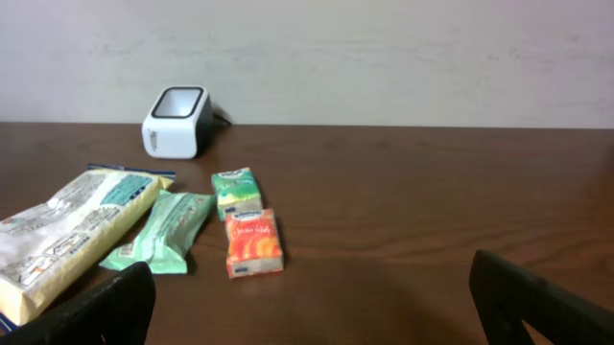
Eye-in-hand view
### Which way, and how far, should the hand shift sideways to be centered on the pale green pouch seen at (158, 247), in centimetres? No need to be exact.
left by 14 cm

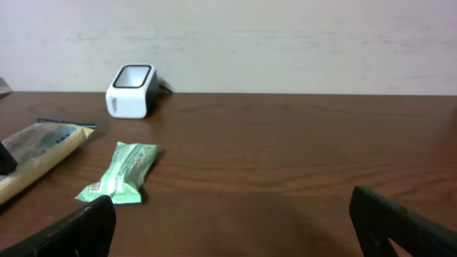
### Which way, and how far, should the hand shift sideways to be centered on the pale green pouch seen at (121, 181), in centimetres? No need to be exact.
left by 13 cm

